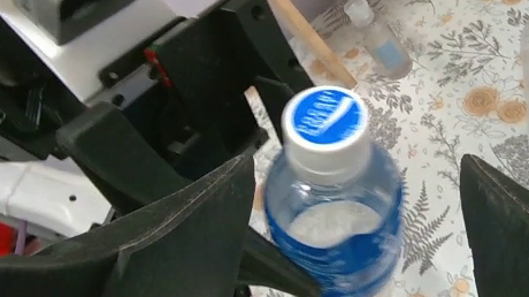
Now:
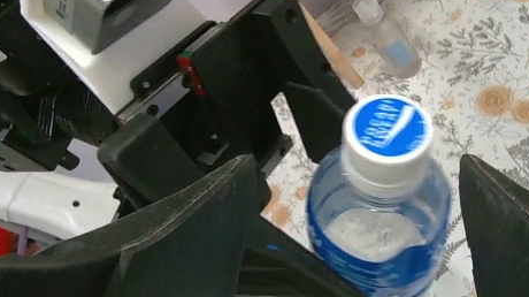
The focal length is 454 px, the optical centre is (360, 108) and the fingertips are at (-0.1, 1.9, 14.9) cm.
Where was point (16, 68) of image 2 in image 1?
[4, 59]
